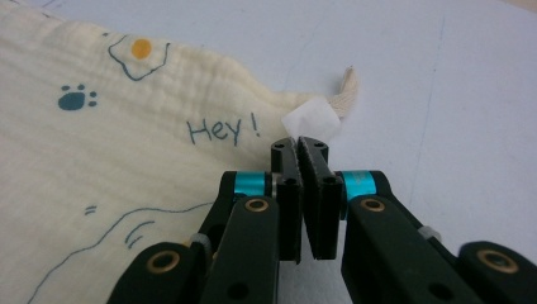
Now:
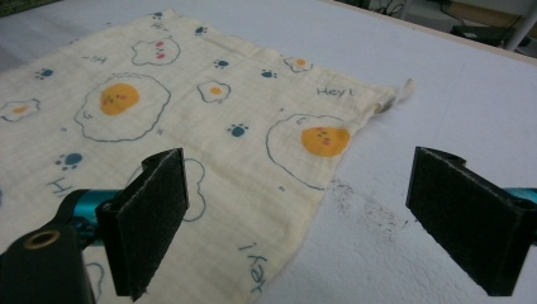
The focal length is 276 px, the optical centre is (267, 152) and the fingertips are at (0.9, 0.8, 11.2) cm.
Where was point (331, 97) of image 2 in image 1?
[219, 147]
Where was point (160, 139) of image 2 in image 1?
out of view
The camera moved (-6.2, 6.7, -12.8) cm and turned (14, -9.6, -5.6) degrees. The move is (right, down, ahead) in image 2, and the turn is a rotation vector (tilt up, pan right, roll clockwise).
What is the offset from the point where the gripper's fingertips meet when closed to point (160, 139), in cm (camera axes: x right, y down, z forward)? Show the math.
In image 1: out of view, so can't triangulate
Estimated depth ≈ 20.2 cm
Right of the camera = (x - centre x) × depth / focal length = (160 - 267) × 20.2 / 276 = -7.8 cm
Down from the camera = (y - centre y) × depth / focal length = (139 - 152) × 20.2 / 276 = -1.0 cm
Offset = (right, down, depth) - fingertips = (-7.8, -1.0, 20.2) - (0.9, 0.8, 11.2) = (-8.7, -1.8, 9.0) cm
Between the fingers? no
